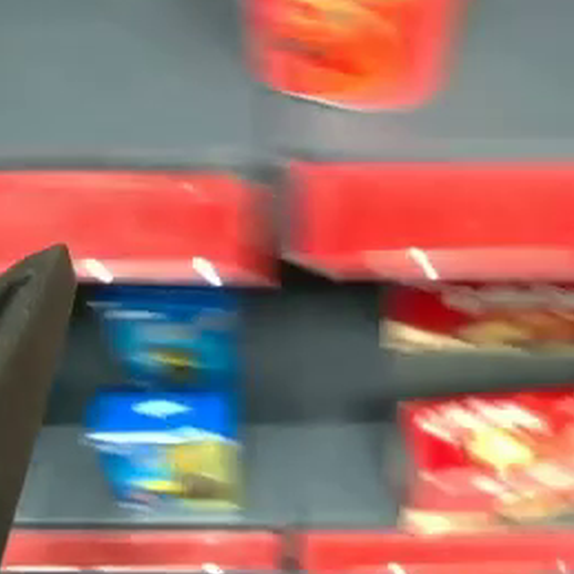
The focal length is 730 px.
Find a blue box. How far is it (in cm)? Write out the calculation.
Position in the image: (162, 435)
Endpoints: (98, 449), (238, 449)
Size in the image = 238 - 98 = 140 px
Actual size ≈ 9.6 cm
Depth = focal length * actual size / size in the image = 730 * 9.6 / 140 = 50.1 cm
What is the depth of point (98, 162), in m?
0.29
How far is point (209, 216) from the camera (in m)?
0.29
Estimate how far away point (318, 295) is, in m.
0.69
